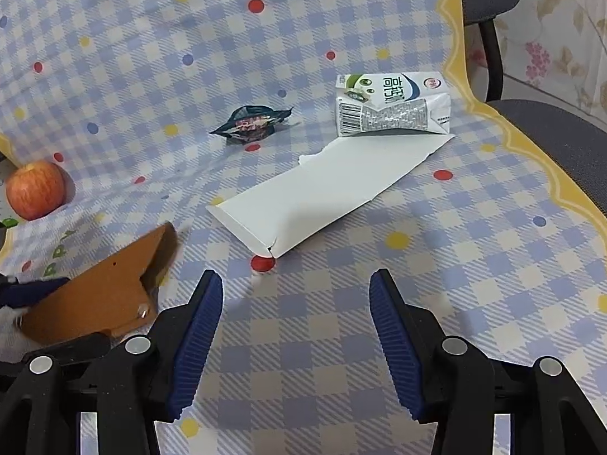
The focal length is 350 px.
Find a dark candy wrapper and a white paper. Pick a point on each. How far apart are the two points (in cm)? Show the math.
Dark candy wrapper: pixel (251, 123), depth ~ 31.6 cm
White paper: pixel (273, 216), depth ~ 24.0 cm
Difference in the image plane ~ 8.5 cm
Depth difference = 31.6 - 24.0 = 7.6 cm
Distance = sqrt(difference in the image plane**2 + depth difference**2) = sqrt(8.5**2 + 7.6**2) = 11.4 cm
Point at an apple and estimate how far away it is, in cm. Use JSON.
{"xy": [33, 188], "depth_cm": 32.0}
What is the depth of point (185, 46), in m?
0.312
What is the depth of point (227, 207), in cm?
25.5
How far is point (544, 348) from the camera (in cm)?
12.5
